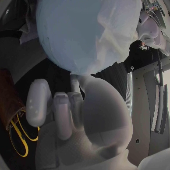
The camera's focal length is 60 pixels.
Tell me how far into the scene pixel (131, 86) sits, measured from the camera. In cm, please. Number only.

165.3

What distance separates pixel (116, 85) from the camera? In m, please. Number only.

1.285

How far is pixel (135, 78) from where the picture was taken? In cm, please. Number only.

168.5

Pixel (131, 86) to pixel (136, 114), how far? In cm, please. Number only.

86.9

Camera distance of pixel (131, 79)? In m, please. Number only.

1.836

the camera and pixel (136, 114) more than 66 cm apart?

yes

